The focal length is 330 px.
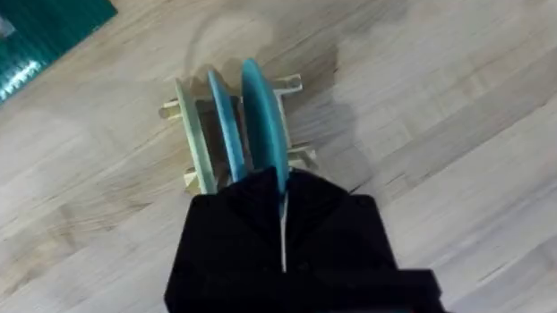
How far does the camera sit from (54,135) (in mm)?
306

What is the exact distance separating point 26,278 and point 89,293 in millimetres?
61

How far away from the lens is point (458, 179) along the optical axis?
13.59 inches

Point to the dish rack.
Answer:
(193, 156)

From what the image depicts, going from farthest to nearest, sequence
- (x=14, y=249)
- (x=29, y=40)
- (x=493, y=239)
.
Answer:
(x=493, y=239) > (x=14, y=249) > (x=29, y=40)

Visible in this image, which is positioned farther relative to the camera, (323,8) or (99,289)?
(99,289)

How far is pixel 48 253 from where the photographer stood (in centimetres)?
32.5

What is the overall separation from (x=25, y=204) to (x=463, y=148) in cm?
43.9

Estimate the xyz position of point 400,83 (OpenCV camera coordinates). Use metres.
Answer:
(0.121, -0.072, 0.323)

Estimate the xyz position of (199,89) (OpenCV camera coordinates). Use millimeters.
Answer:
(-75, -63, 308)

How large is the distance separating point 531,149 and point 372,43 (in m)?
0.21

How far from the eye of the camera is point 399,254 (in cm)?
35.5

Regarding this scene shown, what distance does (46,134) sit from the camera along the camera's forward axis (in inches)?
12.01

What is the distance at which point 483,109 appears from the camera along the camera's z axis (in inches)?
13.15

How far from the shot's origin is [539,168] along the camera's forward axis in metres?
0.35

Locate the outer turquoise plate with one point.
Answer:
[263,116]

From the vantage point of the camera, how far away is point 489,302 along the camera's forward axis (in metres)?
0.38

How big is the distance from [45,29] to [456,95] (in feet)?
1.28

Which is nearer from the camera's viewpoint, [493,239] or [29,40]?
[29,40]
